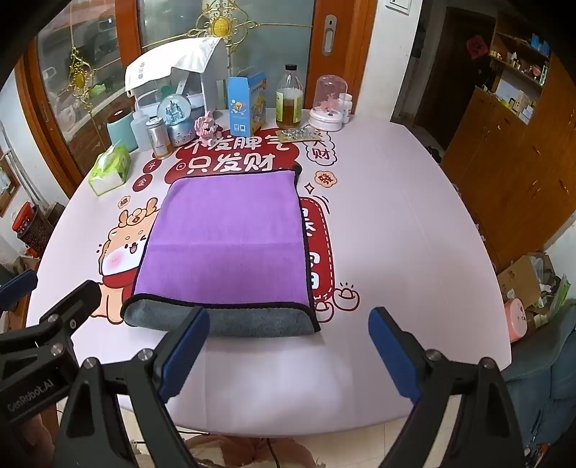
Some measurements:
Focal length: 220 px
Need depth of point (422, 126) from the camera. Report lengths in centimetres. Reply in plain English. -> Depth: 247.9 centimeters.
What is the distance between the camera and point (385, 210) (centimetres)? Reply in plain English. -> Somewhere near 42.5 centimeters.
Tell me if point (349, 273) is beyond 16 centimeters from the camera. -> yes
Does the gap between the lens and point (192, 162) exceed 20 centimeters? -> yes
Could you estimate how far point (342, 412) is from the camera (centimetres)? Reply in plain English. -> Looks like 22.7 centimeters.
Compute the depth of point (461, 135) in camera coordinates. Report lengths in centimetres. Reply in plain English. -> Point (461, 135) sits about 143.6 centimeters away.
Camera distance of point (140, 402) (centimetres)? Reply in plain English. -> It's roughly 4.3 centimeters from the lens.
